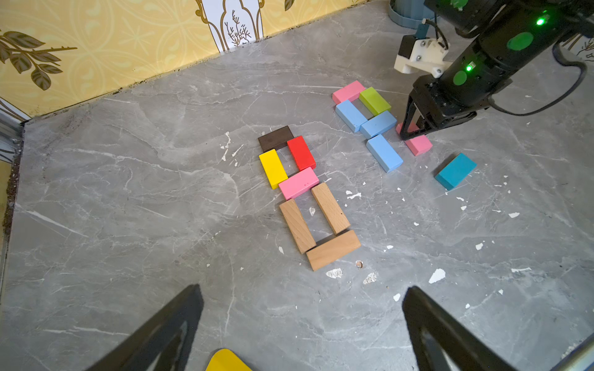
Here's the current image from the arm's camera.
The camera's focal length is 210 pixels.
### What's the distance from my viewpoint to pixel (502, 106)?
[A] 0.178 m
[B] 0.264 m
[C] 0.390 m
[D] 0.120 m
C

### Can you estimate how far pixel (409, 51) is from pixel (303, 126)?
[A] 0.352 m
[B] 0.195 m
B

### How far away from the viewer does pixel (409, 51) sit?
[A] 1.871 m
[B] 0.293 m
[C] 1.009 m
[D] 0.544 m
B

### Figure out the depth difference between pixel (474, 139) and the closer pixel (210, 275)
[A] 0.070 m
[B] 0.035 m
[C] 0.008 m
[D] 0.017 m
A

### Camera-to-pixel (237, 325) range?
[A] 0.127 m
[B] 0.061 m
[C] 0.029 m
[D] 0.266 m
D

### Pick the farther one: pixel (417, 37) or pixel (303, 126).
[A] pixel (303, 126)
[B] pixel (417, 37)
A

